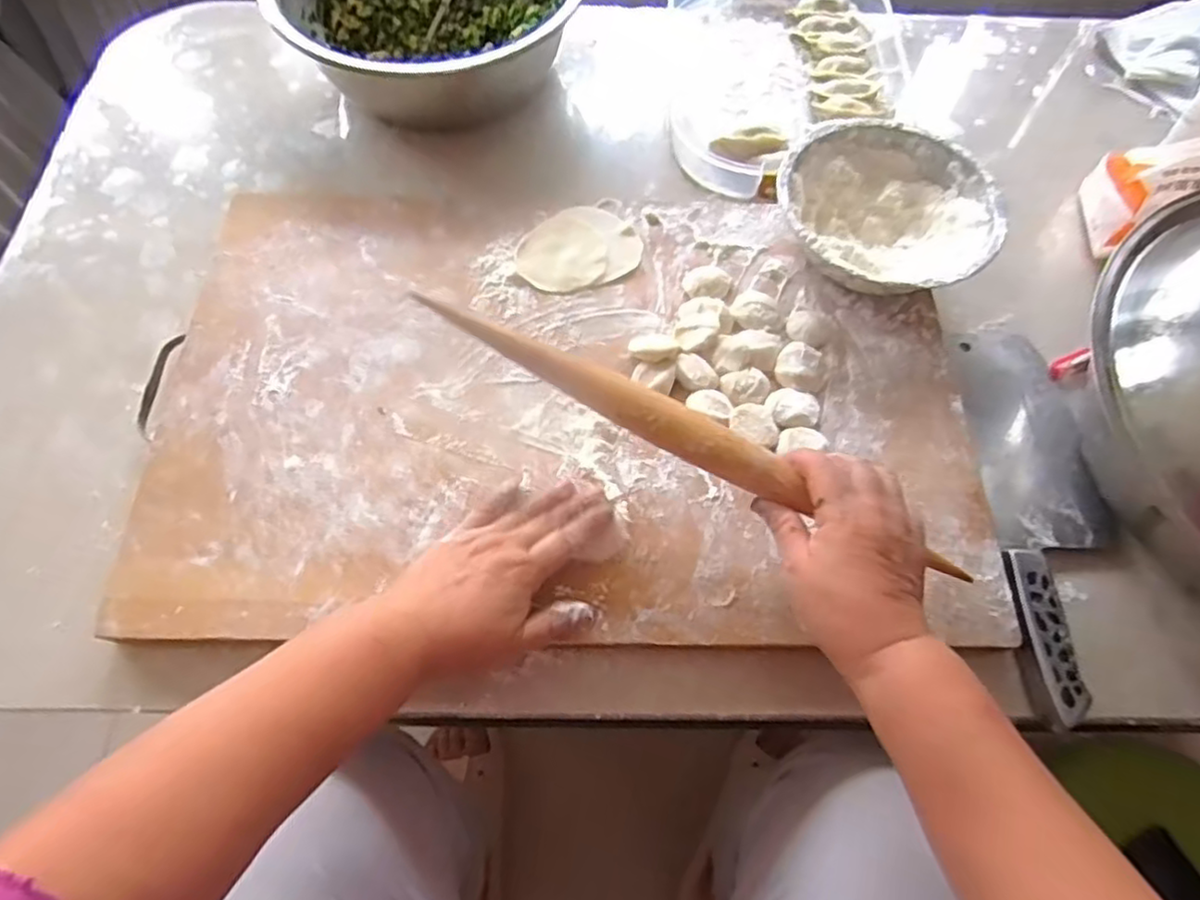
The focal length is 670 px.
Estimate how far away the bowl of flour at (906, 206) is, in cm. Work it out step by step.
Edges: (779, 205), (1004, 205)
Physical span ≈ 17.6 cm
Apparent span = 1004 - 779 = 225 px
Depth = focal length * physical span / apparent span = 670 * 17.6 / 225 = 52.4 cm
